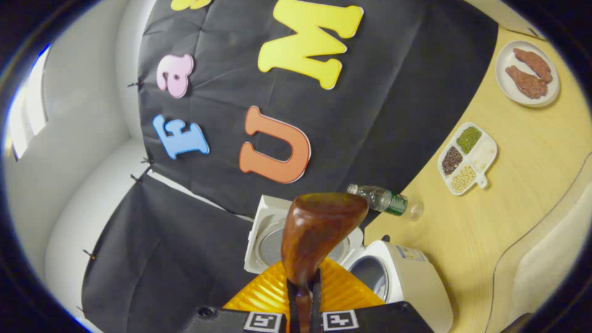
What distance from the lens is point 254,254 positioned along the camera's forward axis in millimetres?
371

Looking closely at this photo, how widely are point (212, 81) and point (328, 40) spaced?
46.4 centimetres

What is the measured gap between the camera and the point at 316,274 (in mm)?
102

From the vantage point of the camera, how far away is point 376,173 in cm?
65.5

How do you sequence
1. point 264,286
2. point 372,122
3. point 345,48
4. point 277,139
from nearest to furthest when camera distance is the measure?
point 264,286, point 345,48, point 372,122, point 277,139

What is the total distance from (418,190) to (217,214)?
0.845 m

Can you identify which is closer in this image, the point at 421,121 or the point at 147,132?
the point at 421,121

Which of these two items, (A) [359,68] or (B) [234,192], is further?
(B) [234,192]

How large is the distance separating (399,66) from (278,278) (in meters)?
0.626

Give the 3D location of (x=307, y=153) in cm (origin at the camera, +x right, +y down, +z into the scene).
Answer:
(4.1, -5.2, 71.1)

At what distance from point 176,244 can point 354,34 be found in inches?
55.34

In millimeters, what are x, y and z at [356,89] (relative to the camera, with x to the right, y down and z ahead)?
(184, -271, 549)

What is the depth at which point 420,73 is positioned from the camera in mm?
442

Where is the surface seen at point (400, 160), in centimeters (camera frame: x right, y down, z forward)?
(35.5, -2.7, 61.4)

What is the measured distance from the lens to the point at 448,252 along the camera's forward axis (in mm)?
297

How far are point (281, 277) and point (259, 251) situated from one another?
1.003ft

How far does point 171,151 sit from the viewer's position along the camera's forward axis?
931 mm

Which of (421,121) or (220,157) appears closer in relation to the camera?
(421,121)

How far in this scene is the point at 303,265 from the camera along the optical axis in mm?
92

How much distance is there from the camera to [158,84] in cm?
72.8

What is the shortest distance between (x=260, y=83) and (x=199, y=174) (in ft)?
1.998

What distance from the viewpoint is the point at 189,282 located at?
0.807m

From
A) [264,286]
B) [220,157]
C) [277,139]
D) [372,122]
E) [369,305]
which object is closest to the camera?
[369,305]
